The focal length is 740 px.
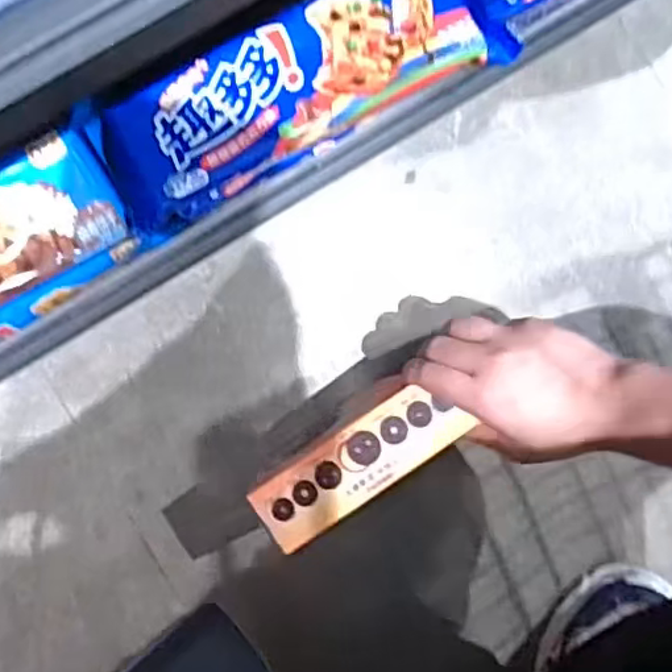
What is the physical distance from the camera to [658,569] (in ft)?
2.21

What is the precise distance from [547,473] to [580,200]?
243 millimetres

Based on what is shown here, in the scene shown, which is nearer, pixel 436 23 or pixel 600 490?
pixel 436 23

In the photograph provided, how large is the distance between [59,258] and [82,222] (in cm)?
2.5

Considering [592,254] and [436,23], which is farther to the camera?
[592,254]

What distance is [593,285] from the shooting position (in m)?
0.66

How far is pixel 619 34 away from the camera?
646 millimetres

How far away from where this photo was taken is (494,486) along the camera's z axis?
26.19 inches

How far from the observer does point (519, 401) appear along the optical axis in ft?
1.57

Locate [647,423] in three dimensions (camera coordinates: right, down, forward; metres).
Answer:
(0.185, 0.051, 0.450)

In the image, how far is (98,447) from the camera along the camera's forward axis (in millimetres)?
637

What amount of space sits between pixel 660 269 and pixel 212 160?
1.471 ft

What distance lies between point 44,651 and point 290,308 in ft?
1.16

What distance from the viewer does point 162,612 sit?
0.65 metres

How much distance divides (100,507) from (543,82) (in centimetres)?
53.8

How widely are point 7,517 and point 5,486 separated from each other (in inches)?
1.01

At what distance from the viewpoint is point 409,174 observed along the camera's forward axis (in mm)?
642

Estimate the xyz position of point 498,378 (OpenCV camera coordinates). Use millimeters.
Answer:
(105, 26, 484)

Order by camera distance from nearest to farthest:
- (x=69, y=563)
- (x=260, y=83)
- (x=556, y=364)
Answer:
(x=260, y=83) → (x=556, y=364) → (x=69, y=563)

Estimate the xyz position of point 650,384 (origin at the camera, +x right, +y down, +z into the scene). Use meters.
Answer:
(0.193, 0.028, 0.465)

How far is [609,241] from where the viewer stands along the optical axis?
657 mm

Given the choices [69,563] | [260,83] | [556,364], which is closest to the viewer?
[260,83]

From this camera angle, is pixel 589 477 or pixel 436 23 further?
pixel 589 477
